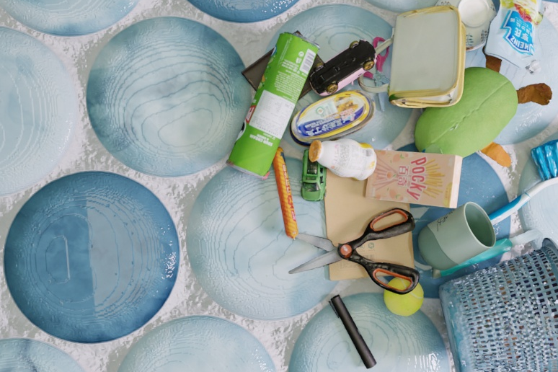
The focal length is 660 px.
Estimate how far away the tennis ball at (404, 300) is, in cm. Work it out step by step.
Opposite edges: (383, 296), (423, 296)
Real size: about 6.7 cm
Size in the image = 423 - 383 = 40 px
Distance from the camera = focal length * real size / size in the image = 660 * 6.7 / 40 = 110.5 cm
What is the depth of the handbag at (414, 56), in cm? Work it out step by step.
Opposite edges: (358, 78), (464, 78)
Real size: about 17.5 cm
Size in the image = 464 - 358 = 106 px
Distance from the camera = focal length * real size / size in the image = 660 * 17.5 / 106 = 109.0 cm
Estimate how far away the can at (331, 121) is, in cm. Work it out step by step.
Opposite edges: (290, 131), (373, 103)
Real size: about 14.6 cm
Size in the image = sqrt((373 - 290)^2 + (131 - 103)^2) = 88 px
Distance from the camera = focal length * real size / size in the image = 660 * 14.6 / 88 = 109.5 cm
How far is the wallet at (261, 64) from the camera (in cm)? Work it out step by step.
Opposite edges: (245, 78), (302, 35)
Real size: about 12.1 cm
Size in the image = sqrt((302 - 245)^2 + (78 - 35)^2) = 71 px
Distance from the camera = focal length * real size / size in the image = 660 * 12.1 / 71 = 112.5 cm
